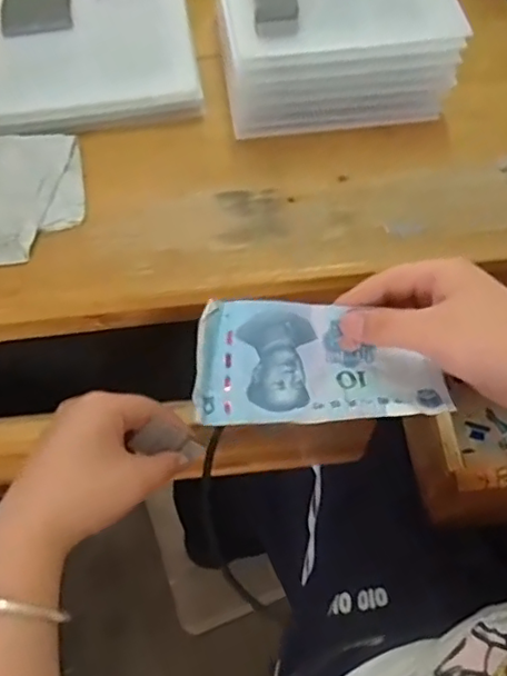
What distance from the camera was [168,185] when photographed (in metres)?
0.440

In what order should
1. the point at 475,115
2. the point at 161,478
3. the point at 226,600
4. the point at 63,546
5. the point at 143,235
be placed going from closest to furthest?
the point at 63,546, the point at 161,478, the point at 143,235, the point at 475,115, the point at 226,600

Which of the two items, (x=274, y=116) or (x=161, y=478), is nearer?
(x=161, y=478)

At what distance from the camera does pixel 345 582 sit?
0.517 m

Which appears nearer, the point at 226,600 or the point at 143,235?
the point at 143,235

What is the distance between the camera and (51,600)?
0.322m

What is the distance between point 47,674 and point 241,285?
0.762 ft

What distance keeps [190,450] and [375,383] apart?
13.8 cm

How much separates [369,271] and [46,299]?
0.689 ft

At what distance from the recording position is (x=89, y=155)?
0.456 m

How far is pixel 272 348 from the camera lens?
1.128 ft

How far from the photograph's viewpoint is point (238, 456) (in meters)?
0.538

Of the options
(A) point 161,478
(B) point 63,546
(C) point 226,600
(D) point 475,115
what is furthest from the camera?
(C) point 226,600

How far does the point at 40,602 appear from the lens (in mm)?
316

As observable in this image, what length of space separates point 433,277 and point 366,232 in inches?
3.79

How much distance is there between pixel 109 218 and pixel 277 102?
0.468ft

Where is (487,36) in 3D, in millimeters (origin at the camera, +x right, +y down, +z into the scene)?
(195, -252, 504)

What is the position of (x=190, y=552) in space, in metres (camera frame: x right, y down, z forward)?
(-0.092, 0.316, 0.965)

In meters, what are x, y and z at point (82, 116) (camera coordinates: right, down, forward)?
(-0.124, -0.162, 0.458)

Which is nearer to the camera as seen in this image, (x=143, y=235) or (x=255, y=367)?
(x=255, y=367)

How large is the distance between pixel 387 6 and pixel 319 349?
0.255 m

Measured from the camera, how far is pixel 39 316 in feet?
1.357

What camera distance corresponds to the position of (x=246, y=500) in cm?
72.9
